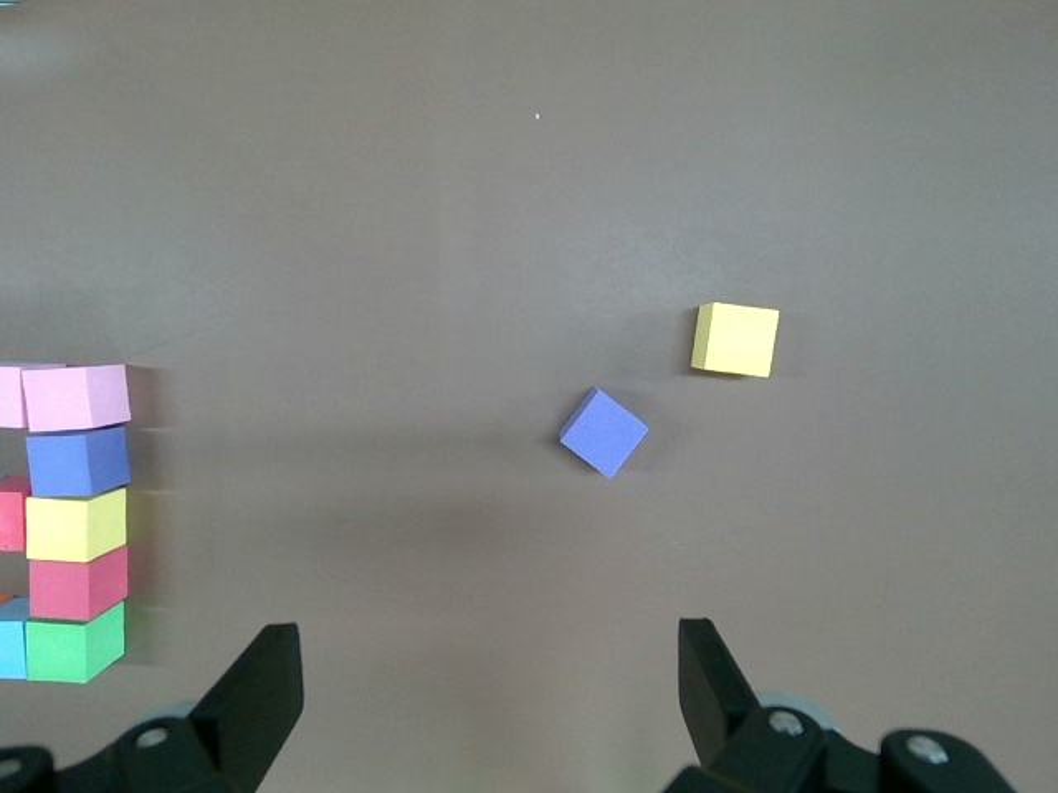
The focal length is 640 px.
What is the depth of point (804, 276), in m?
0.633
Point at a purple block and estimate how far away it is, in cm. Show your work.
Pixel: (604, 430)
Opposite edges: (575, 412), (631, 454)
Span in pixels = √((631 − 575)² + (454 − 412)²) = 70 px
Real span ≈ 6.5 cm
Distance = focal length × real span / span in pixels = 640 × 6.5 / 70 = 59.4 cm
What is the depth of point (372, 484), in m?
0.670
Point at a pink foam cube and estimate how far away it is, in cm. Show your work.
Pixel: (12, 486)
Opposite edges: (14, 476), (14, 550)
Span in pixels = 550 − 476 = 74 px
Real span ≈ 7.6 cm
Distance = focal length × real span / span in pixels = 640 × 7.6 / 74 = 65.7 cm
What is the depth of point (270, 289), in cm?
65.3
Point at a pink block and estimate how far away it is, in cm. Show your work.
Pixel: (68, 590)
Opposite edges: (76, 563), (85, 620)
Span in pixels = √((85 − 76)² + (620 − 563)²) = 58 px
Real span ≈ 5.8 cm
Distance = focal length × real span / span in pixels = 640 × 5.8 / 58 = 64.0 cm
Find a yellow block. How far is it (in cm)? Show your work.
Pixel: (68, 529)
Opposite edges: (75, 499), (77, 560)
Span in pixels = √((77 − 75)² + (560 − 499)²) = 61 px
Real span ≈ 6.1 cm
Distance = focal length × real span / span in pixels = 640 × 6.1 / 61 = 64.0 cm
